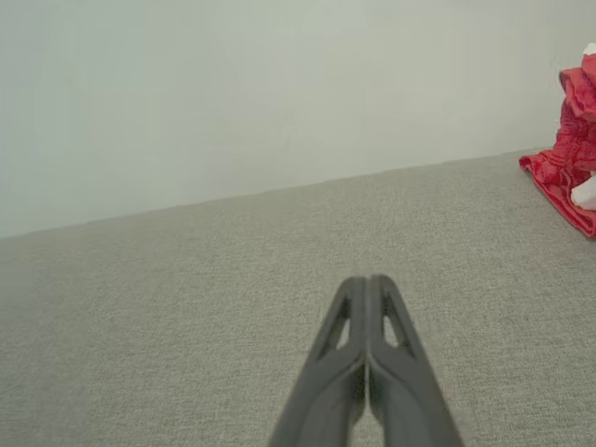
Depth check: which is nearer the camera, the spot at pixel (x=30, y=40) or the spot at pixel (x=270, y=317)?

spot at pixel (x=270, y=317)

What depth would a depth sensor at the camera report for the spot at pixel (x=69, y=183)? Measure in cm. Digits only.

76.5

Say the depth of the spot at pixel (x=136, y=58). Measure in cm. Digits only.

66.7

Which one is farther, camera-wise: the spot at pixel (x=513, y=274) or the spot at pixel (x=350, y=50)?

spot at pixel (x=350, y=50)

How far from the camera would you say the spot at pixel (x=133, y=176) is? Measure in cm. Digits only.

74.2

